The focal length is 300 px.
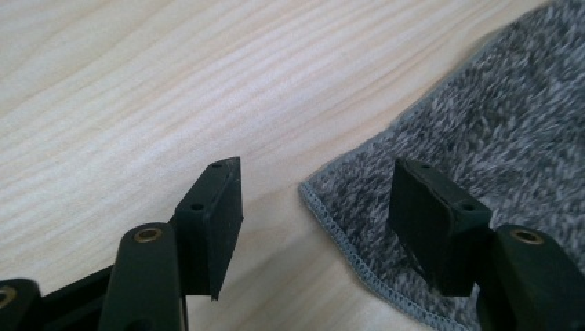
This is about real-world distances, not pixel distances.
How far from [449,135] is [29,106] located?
179 millimetres

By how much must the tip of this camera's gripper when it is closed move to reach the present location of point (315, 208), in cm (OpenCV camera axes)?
(0.0, 1.0, 1.0)

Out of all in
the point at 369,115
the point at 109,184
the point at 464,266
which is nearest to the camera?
the point at 464,266

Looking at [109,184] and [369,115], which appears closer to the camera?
[109,184]

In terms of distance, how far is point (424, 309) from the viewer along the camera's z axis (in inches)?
4.55

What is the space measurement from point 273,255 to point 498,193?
0.094m

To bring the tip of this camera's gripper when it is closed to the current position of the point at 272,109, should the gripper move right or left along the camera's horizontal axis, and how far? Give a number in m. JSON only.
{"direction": "left", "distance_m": 0.019}

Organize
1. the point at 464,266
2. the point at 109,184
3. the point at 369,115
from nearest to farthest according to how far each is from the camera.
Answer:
the point at 464,266 < the point at 109,184 < the point at 369,115

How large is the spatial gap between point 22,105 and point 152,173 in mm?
63

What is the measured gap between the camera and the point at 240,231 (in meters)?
0.119

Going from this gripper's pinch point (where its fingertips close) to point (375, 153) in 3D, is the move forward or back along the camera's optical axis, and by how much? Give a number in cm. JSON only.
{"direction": "forward", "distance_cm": 2.0}

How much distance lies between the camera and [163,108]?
0.430ft

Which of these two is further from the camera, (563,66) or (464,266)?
(563,66)

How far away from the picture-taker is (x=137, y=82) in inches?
5.27

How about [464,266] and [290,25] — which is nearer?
[464,266]

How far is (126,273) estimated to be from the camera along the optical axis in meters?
0.055

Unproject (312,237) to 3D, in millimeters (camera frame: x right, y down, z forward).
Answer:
(8, 29, 121)

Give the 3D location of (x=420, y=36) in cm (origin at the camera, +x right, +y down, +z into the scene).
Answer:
(6.7, -6.8, 15.7)

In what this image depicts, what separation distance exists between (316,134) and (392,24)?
0.255 feet

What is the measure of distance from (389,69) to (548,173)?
82mm

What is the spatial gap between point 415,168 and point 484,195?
52 millimetres

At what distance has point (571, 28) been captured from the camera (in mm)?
158

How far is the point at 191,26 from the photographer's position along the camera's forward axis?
145mm

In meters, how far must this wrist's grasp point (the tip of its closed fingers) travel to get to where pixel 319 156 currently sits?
0.021

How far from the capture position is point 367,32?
0.155 metres

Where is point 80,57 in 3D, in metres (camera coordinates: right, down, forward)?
(-0.096, -0.049, 0.135)

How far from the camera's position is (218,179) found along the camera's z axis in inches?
3.28
